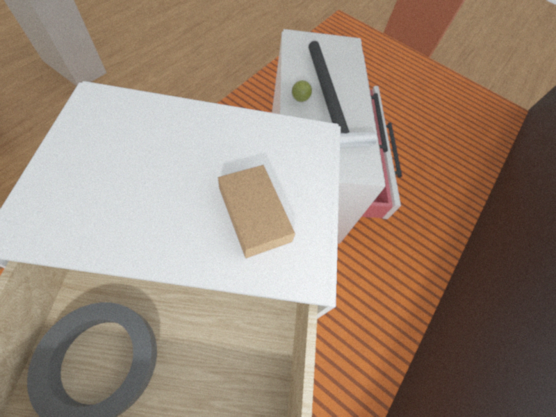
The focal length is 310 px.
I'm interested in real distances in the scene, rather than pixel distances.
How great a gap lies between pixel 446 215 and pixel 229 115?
2.410ft

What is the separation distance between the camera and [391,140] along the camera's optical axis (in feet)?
2.524

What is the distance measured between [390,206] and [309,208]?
407 millimetres

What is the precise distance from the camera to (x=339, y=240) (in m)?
0.760

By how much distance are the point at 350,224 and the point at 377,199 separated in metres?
0.104

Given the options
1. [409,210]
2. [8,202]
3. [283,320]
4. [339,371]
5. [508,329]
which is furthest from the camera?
[409,210]

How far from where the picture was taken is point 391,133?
0.777 m

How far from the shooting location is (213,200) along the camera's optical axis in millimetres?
300

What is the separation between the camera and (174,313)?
0.347 m

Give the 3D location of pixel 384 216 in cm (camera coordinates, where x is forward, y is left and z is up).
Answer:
(69.3, -24.1, -1.8)

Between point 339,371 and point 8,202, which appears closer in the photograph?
point 8,202

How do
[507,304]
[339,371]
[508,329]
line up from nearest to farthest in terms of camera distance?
[508,329] → [507,304] → [339,371]

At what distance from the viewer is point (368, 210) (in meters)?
0.675

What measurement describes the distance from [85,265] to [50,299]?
0.122 meters

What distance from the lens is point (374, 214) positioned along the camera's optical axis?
2.260 ft

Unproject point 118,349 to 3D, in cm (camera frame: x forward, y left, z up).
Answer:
(32.5, 16.9, -14.9)

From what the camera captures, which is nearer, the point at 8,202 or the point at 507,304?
the point at 8,202

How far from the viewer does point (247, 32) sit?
7.959ft

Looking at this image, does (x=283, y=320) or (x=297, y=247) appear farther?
(x=283, y=320)

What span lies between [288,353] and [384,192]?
0.455 meters

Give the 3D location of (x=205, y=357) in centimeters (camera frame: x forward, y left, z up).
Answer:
(33.0, 7.8, -16.1)

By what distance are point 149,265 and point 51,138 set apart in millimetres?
177

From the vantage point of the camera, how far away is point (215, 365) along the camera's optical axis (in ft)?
1.075
